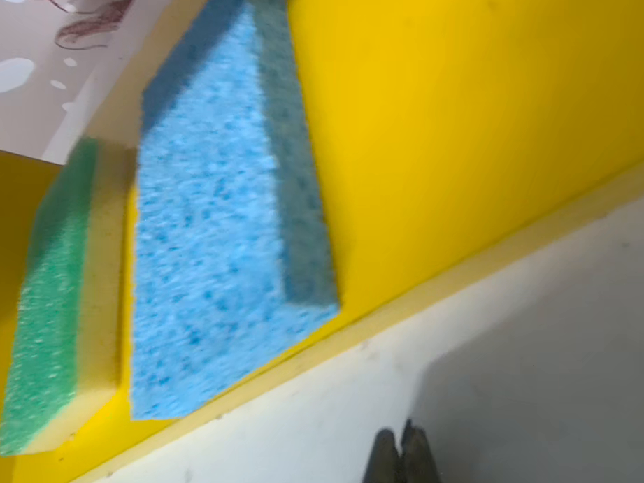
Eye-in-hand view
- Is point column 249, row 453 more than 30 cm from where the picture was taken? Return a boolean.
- false
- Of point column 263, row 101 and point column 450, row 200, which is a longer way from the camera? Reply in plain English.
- Ranking point column 263, row 101 and point column 450, row 200 by depth, the farther comes out as point column 263, row 101.
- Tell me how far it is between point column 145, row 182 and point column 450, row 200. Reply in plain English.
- The 3D distance between point column 145, row 182 and point column 450, row 200 comes to 11.6 cm.
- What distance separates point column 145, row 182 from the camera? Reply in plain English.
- From the viewpoint of this photo, point column 145, row 182 is 17.0 cm away.
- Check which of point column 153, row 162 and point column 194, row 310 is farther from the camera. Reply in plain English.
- Of point column 153, row 162 and point column 194, row 310, the more distant from the viewpoint is point column 153, row 162.
